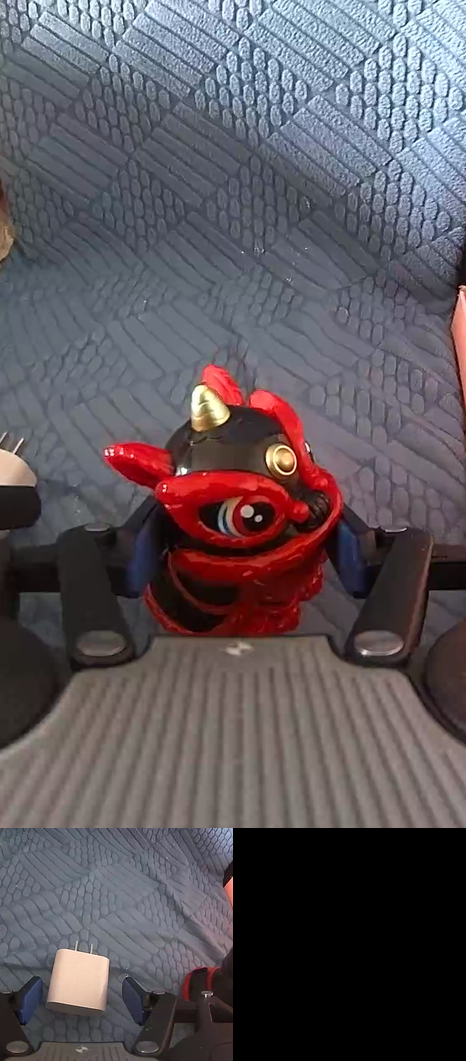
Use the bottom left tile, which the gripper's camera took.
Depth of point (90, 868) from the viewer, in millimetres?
approximately 258 millimetres

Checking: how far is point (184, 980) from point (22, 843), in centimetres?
approximately 25.0 centimetres

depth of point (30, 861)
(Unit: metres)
approximately 0.232 metres

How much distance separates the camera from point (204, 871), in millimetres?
approximately 339 millimetres

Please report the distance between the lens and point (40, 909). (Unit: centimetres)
approximately 20.8 centimetres

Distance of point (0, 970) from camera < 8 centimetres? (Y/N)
N

